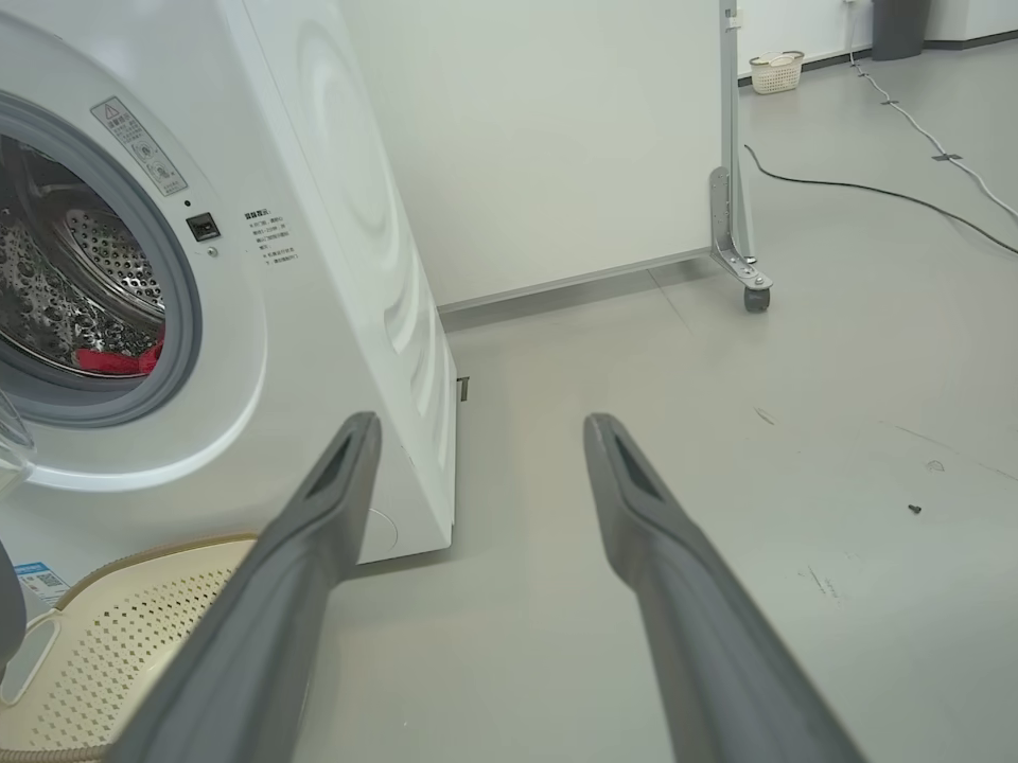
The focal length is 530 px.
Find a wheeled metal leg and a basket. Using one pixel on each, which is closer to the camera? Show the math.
Wheeled metal leg: at (737, 261), depth ≈ 96.9 cm
Basket: at (124, 618), depth ≈ 59.8 cm
Depths: 59.8 < 96.9
Answer: basket
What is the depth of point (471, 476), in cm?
75.7
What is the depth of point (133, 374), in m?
0.56
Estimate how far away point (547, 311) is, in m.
1.11
